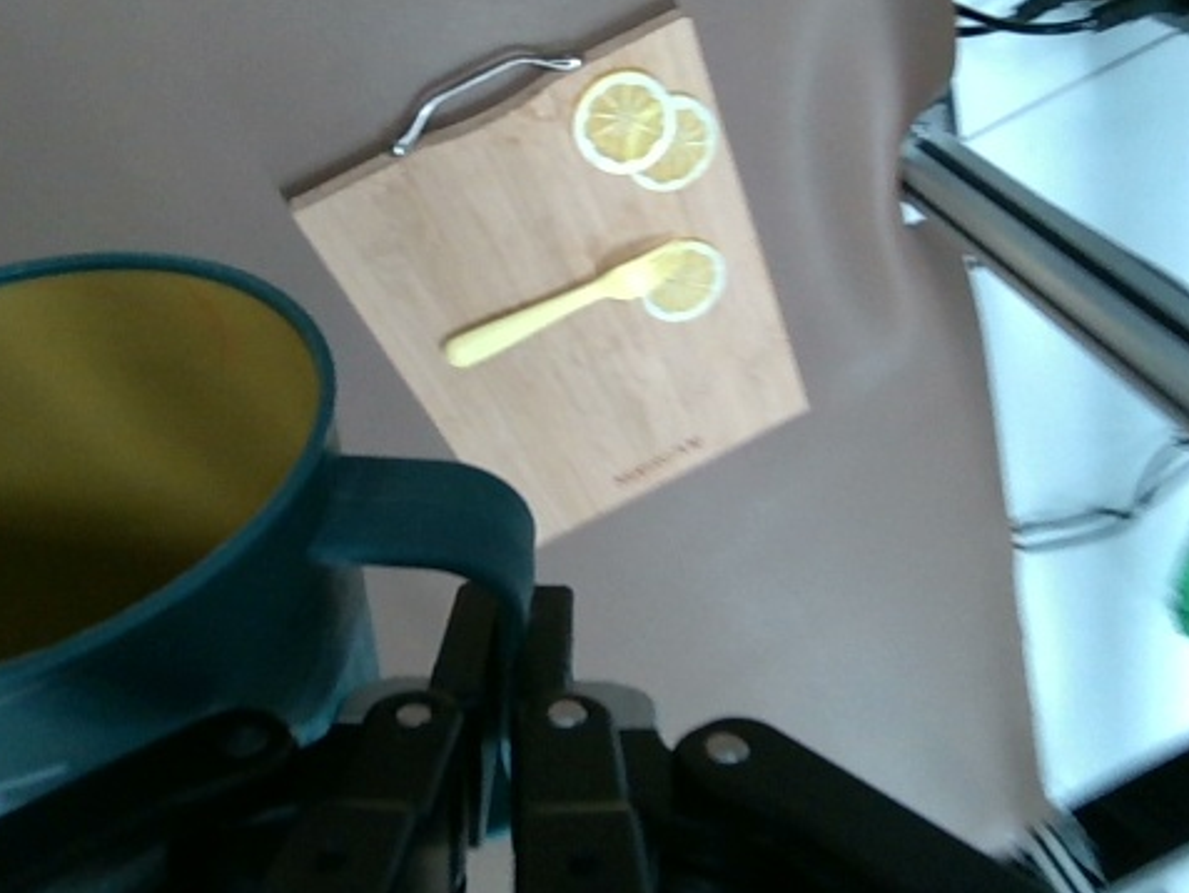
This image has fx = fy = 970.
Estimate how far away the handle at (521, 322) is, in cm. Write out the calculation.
Real span: about 10.4 cm
Edges: (447, 359), (598, 284)
Span in the image = sqrt((598 - 447)^2 + (359 - 284)^2) = 169 px
Distance from the camera = focal length * real span / span in the image = 970 * 10.4 / 169 = 59.7 cm
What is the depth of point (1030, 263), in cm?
52.6
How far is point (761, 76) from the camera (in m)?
0.56
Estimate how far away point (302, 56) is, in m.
0.49
